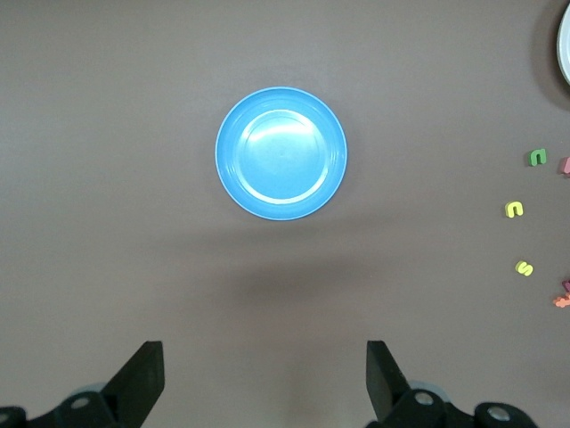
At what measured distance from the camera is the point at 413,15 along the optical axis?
50.3cm

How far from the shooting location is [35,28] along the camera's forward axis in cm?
50.5

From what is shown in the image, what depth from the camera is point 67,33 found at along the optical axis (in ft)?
1.66

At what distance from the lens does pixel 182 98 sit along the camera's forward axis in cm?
52.3

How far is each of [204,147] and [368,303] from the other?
0.37 m

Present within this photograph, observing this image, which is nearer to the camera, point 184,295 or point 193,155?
point 193,155

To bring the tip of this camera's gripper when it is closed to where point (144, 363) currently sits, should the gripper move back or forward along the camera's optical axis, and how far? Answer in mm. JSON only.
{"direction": "back", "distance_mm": 34}

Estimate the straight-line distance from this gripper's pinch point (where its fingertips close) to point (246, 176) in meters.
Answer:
0.40

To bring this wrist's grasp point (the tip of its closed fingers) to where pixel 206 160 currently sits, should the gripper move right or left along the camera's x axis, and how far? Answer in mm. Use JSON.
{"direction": "left", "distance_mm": 117}

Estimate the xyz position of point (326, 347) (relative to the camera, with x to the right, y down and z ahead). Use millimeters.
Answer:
(67, 225, 599)

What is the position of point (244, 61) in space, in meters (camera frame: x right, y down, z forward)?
(-0.065, -0.234, 0.514)

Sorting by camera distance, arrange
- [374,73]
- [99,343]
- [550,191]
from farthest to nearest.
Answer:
[99,343], [550,191], [374,73]

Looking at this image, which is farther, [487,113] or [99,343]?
[99,343]

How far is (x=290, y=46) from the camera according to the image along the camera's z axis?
51.1cm

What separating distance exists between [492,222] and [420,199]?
12.8 cm

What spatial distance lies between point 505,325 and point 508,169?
269mm

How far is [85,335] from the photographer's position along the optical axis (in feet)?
1.95

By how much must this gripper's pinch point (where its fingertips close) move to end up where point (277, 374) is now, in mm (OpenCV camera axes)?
(-8, 215, 444)

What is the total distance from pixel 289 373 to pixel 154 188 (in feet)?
1.28

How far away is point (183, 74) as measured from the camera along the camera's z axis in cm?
51.7

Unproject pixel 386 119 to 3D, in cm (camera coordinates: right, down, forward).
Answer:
(15.3, -15.2, 53.0)

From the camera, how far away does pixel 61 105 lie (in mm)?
524

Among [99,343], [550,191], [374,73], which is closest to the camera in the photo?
[374,73]

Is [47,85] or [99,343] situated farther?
[99,343]

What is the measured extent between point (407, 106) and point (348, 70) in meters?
0.10

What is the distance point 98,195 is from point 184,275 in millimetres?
187

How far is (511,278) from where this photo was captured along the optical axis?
578 millimetres
